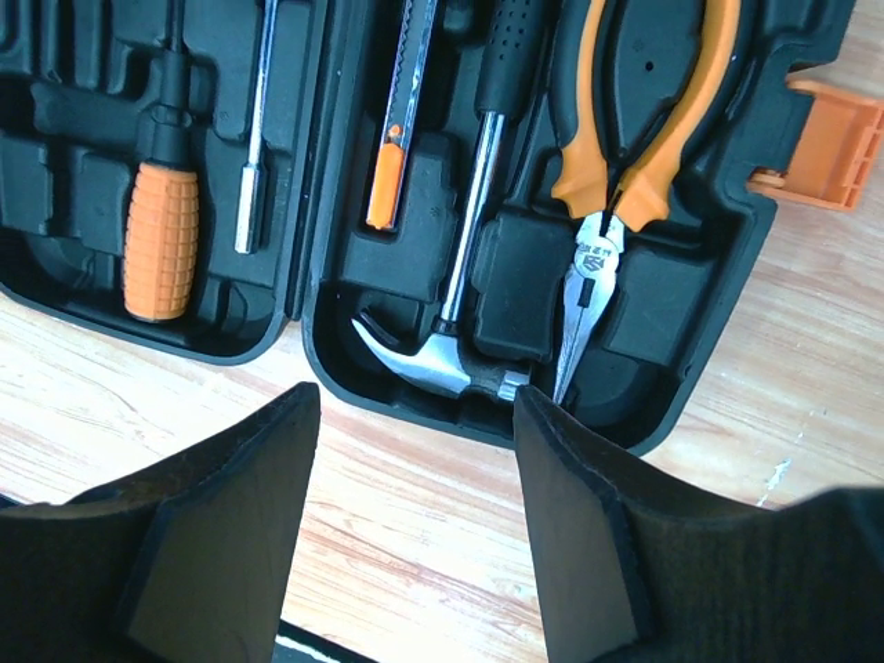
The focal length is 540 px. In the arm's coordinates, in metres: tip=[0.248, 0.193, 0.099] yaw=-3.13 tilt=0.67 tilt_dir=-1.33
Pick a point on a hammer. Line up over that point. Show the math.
Hammer: at (444, 366)
Spot straight below the gripper: (448, 346)
Error right in the picture ≈ -0.002 m
Error up in the picture ≈ -0.008 m
Picture right, in the arm's axes = (cos(yaw), sin(yaw)) = (cos(-3.13), sin(-3.13)) = (-1.000, -0.012)
Picture up, in the arm's axes = (-sin(yaw), cos(yaw)) = (0.012, -1.000)
Move = error right × picture right + error up × picture up = -0.002 × (-1.000, -0.012) + (-0.008) × (0.012, -1.000) = (0.002, 0.008) m
Goal = tip + move = (0.248, 0.193) + (0.002, 0.008) = (0.250, 0.201) m
Length of the move = √(0.002² + 0.008²) = 0.008 m
Lined up to begin with (within 0.02 m)? 0.008 < 0.02, so yes
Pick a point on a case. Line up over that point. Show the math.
Case: at (80, 62)
Spot straight below the gripper: (448, 346)
Error right in the picture ≈ -0.144 m
Error up in the picture ≈ 0.107 m
Picture right, in the arm's axes = (cos(yaw), sin(yaw)) = (cos(-3.13), sin(-3.13)) = (-1.000, -0.012)
Picture up, in the arm's axes = (-sin(yaw), cos(yaw)) = (0.012, -1.000)
Move = error right × picture right + error up × picture up = -0.144 × (-1.000, -0.012) + 0.107 × (0.012, -1.000) = (0.145, -0.105) m
Goal = tip + move = (0.248, 0.193) + (0.145, -0.105) = (0.393, 0.088) m
Length of the move = √(0.145² + (-0.105)²) = 0.179 m
Lined up to begin with (within 0.02 m)? 0.179 ≥ 0.02, so no
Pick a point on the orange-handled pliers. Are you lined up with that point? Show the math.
Orange-handled pliers: at (640, 200)
Spot straight below the gripper: (448, 346)
Error right in the picture ≈ 0.066 m
Error up in the picture ≈ 0.054 m
Picture right, in the arm's axes = (cos(yaw), sin(yaw)) = (cos(-3.13), sin(-3.13)) = (-1.000, -0.012)
Picture up, in the arm's axes = (-sin(yaw), cos(yaw)) = (0.012, -1.000)
Move = error right × picture right + error up × picture up = 0.066 × (-1.000, -0.012) + 0.054 × (0.012, -1.000) = (-0.065, -0.055) m
Goal = tip + move = (0.248, 0.193) + (-0.065, -0.055) = (0.183, 0.138) m
Length of the move = √((-0.065)² + (-0.055)²) = 0.085 m
Lined up (within 0.02 m)? 0.085 ≥ 0.02, so no
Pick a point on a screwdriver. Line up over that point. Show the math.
Screwdriver: at (163, 206)
Spot straight below the gripper: (448, 346)
Error right in the picture ≈ -0.111 m
Error up in the picture ≈ 0.052 m
Picture right, in the arm's axes = (cos(yaw), sin(yaw)) = (cos(-3.13), sin(-3.13)) = (-1.000, -0.012)
Picture up, in the arm's axes = (-sin(yaw), cos(yaw)) = (0.012, -1.000)
Move = error right × picture right + error up × picture up = -0.111 × (-1.000, -0.012) + 0.052 × (0.012, -1.000) = (0.112, -0.051) m
Goal = tip + move = (0.248, 0.193) + (0.112, -0.051) = (0.360, 0.142) m
Length of the move = √(0.112² + (-0.051)²) = 0.123 m
Lined up to begin with (within 0.02 m)? 0.123 ≥ 0.02, so no
